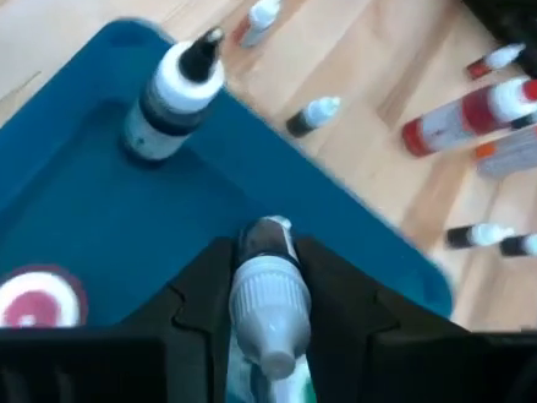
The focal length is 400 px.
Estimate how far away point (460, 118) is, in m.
0.304
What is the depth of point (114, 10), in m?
0.273
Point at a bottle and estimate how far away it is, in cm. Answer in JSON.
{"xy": [485, 110], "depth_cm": 28.8}
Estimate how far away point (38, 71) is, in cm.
24.2
